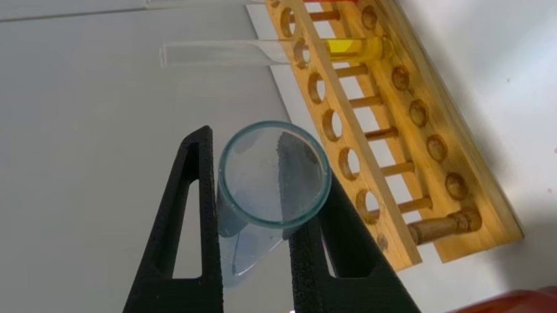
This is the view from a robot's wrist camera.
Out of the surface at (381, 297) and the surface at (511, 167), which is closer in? The surface at (381, 297).
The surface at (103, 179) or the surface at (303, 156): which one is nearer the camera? The surface at (303, 156).
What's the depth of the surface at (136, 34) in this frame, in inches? About 20.7 inches.
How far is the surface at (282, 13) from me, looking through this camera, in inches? About 13.2 inches.
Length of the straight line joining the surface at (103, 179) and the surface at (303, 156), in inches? About 15.4 inches.
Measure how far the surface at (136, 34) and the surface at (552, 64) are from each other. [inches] About 16.9 inches.
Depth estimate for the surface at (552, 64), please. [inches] About 10.3 inches.
